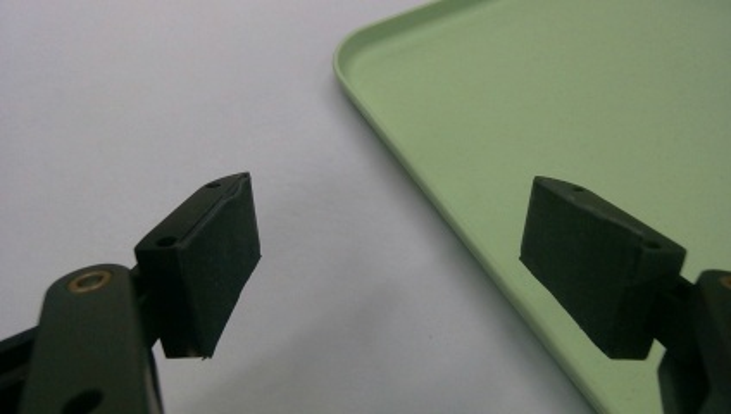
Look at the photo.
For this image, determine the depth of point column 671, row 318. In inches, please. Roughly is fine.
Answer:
3 in
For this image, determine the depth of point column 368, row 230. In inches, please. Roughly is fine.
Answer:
7 in
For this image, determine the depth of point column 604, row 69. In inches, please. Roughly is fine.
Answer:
8 in
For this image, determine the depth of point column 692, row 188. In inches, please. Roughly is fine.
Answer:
7 in
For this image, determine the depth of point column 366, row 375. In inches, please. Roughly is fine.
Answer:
5 in
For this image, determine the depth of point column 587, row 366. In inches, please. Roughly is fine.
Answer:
5 in
